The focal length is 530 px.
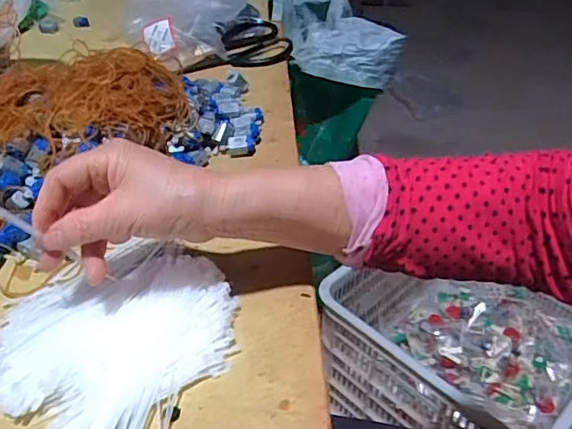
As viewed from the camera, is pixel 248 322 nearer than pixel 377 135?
Yes

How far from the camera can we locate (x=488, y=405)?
40.66 inches

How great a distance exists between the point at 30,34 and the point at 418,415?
87.2 centimetres

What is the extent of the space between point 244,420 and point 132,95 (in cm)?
30.8

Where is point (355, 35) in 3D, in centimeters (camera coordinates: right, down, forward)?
(10.1, -26.1, 76.4)

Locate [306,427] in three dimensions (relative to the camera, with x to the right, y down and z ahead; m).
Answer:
(0.011, 0.125, 0.320)

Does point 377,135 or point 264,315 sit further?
point 377,135

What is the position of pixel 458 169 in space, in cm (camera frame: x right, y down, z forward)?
(11.5, -3.1, 36.1)

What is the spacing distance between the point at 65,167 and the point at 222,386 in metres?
0.174

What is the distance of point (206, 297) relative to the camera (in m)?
0.375

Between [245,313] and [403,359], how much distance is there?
1.785ft

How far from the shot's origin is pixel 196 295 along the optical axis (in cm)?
37.5

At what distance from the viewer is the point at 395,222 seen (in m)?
0.350

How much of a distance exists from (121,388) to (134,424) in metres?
0.025

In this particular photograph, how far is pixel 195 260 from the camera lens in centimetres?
40.1

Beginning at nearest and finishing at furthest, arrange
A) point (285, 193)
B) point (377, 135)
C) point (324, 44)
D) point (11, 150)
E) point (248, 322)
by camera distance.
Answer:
point (285, 193), point (248, 322), point (11, 150), point (324, 44), point (377, 135)

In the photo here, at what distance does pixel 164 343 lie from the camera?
0.352m

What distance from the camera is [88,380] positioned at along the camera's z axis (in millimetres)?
329

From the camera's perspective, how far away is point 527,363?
1.088 metres

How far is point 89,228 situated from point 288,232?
0.424 ft

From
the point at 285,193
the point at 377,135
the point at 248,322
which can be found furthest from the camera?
the point at 377,135

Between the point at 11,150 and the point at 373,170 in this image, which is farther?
the point at 11,150

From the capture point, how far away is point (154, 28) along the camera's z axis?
2.339 ft
